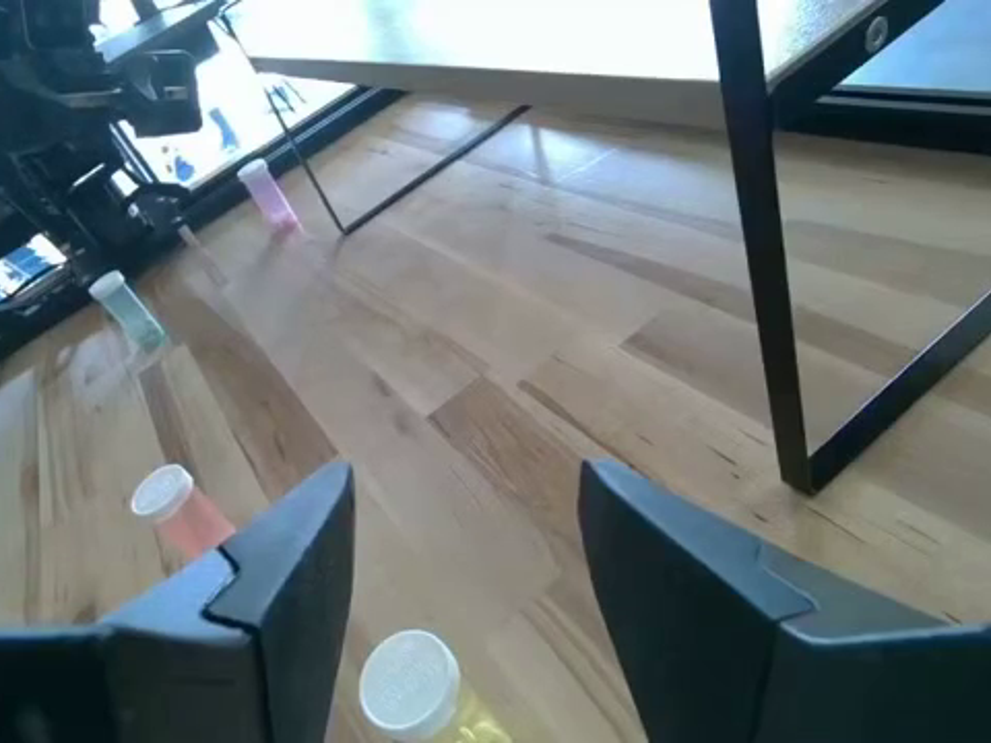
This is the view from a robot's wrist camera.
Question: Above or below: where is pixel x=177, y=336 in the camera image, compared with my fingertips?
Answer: above

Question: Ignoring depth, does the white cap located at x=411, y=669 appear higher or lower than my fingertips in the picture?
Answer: lower

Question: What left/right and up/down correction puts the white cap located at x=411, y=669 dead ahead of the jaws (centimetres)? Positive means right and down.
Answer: [-1.1, 7.6]

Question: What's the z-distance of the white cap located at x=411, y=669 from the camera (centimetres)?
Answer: 17.2

